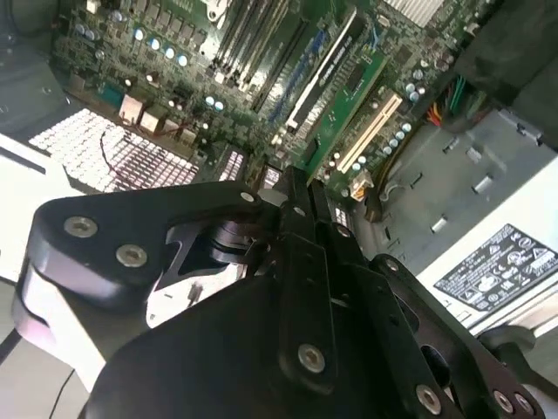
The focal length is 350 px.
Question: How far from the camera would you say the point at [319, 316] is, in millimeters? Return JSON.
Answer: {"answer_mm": 77}

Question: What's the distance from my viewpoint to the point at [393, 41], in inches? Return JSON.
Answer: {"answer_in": 11.2}

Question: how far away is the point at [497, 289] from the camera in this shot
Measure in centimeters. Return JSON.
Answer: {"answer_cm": 23.2}

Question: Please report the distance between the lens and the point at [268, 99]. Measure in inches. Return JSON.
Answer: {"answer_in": 12.6}

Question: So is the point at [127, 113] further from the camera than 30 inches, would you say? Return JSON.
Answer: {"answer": false}

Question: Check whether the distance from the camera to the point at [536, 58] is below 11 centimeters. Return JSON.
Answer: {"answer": false}

